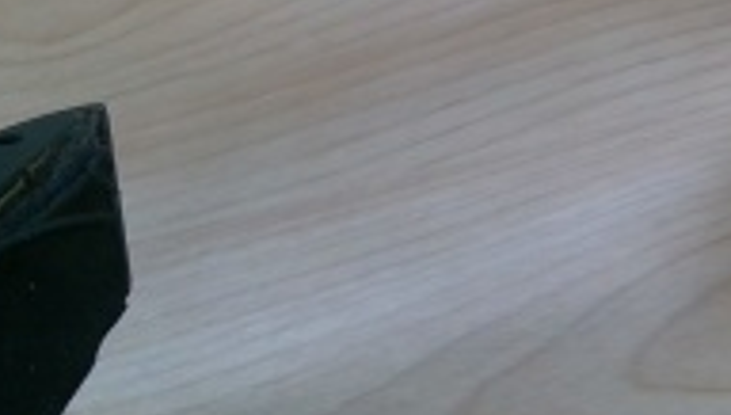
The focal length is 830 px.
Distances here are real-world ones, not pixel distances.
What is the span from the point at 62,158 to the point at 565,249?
9.3 cm

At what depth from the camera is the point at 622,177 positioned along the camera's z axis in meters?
0.151

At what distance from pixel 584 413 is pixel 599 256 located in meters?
0.027

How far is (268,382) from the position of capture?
0.453 feet

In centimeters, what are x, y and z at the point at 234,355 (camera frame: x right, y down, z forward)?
(-2.1, 2.4, 14.0)

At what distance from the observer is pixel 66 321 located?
7.9 cm

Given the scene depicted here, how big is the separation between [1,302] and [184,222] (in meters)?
0.081

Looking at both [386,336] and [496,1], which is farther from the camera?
[496,1]

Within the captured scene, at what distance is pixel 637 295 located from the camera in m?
0.141

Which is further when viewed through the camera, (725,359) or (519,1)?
(519,1)

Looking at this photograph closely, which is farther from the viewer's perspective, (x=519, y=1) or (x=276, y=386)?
(x=519, y=1)

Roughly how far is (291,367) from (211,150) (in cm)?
4.4

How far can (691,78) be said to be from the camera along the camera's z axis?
0.159m

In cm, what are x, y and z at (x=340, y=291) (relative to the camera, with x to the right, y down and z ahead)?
(-0.4, 1.4, 14.4)

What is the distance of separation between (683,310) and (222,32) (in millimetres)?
103

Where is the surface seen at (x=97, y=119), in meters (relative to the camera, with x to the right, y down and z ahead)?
(-0.026, -0.009, 0.084)

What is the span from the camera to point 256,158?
155 mm

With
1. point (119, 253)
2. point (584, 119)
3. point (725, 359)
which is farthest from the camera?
point (584, 119)

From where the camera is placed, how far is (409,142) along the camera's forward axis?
0.156 meters

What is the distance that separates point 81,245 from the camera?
8.0 cm

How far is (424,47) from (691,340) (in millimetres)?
75

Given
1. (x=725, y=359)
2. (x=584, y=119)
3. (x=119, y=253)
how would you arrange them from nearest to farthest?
(x=119, y=253), (x=725, y=359), (x=584, y=119)

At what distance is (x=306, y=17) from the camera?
169mm
